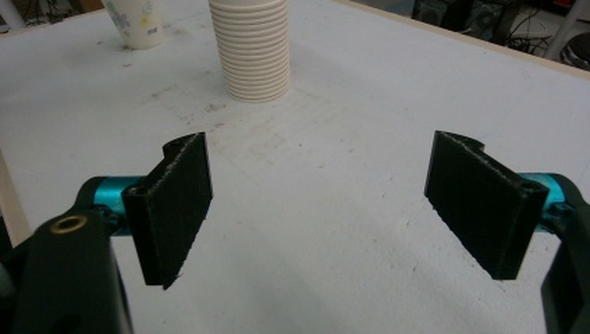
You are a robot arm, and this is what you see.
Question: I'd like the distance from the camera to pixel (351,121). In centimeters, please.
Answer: 29.1 centimeters.

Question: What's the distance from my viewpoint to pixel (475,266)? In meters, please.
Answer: 0.188 meters.

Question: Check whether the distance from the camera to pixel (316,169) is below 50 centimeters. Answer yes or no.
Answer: Yes.

